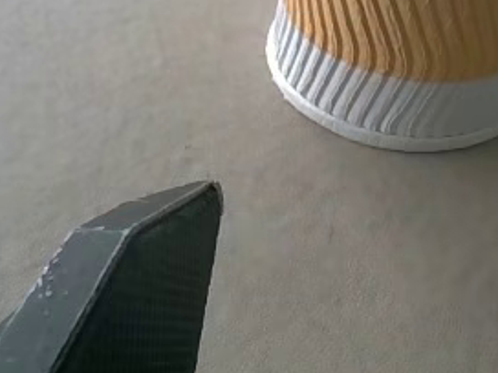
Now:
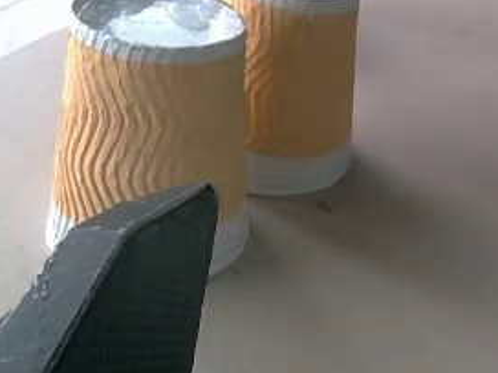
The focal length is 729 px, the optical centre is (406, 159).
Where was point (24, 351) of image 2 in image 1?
on the gripper
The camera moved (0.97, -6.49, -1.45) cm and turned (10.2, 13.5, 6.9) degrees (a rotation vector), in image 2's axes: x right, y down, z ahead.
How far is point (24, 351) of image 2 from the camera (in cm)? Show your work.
Same point in image 1: it moves with the camera, so can't triangulate
Estimated depth ≈ 6.1 cm
